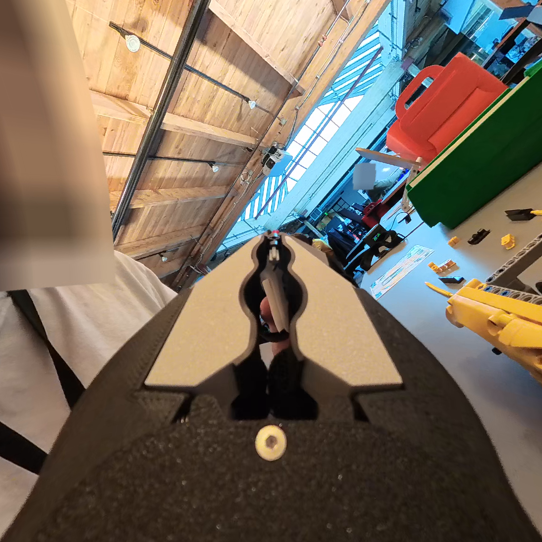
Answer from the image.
From the viewpoint of this photo, the spot at pixel [503, 53] is 2.91 metres away.
From the lens, the spot at pixel [142, 528] is about 0.04 metres away.
Of the spot at pixel [508, 65] and the spot at pixel [432, 366], the camera is closer to the spot at pixel [432, 366].
From where the picture was taken, the spot at pixel [528, 122] is about 0.35 metres away.
From where the picture was taken, the spot at pixel [134, 56] is about 2.51 metres away.
